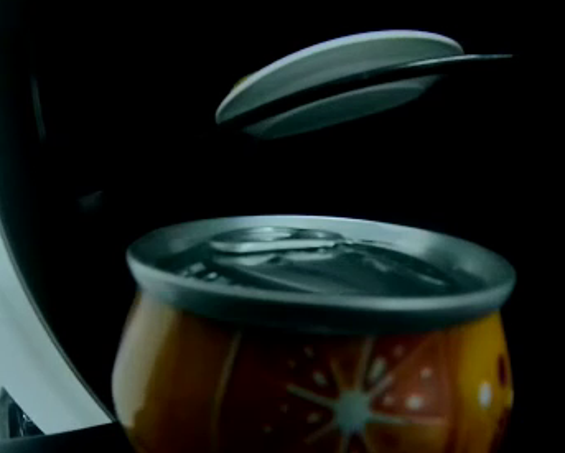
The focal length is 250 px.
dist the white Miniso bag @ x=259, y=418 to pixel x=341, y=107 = Not found
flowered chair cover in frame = 0
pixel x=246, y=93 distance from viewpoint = 147 mm
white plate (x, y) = x=338, y=70
